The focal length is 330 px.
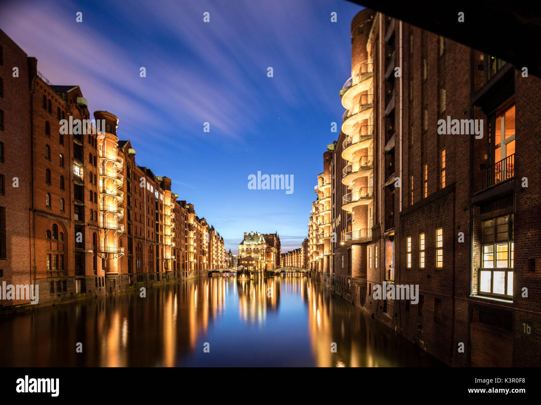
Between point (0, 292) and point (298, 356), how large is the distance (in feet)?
84.4

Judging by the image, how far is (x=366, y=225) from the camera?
29.5 meters

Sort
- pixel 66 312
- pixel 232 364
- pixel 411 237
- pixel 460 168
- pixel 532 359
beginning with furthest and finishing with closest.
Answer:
pixel 66 312 > pixel 411 237 > pixel 232 364 > pixel 460 168 > pixel 532 359

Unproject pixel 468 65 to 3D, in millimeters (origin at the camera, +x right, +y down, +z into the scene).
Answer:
(7231, -5022, 11878)

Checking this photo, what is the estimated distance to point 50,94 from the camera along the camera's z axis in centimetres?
3471

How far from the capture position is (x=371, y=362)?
14.1 meters

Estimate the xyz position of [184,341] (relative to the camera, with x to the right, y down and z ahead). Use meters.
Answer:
(-4.83, 7.84, 18.38)

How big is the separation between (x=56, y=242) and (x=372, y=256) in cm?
3248

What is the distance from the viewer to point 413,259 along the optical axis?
56.4ft

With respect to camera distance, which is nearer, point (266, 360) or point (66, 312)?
point (266, 360)

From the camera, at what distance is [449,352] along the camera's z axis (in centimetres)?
1258

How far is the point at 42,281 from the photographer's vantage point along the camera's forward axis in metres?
31.6

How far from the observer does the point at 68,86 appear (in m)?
40.7

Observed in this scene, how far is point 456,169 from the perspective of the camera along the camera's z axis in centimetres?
1276

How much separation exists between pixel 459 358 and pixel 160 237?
72.9 m

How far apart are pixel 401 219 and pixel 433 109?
6.90 m

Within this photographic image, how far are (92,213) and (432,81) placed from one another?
43878 millimetres

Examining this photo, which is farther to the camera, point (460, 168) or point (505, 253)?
point (460, 168)

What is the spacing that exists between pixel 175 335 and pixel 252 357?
20.8 feet

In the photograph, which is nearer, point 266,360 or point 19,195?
point 266,360

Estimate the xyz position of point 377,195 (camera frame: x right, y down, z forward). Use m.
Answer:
(8.53, -0.55, 25.87)

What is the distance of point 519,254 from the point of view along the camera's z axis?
8854mm

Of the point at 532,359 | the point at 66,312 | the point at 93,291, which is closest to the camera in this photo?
the point at 532,359
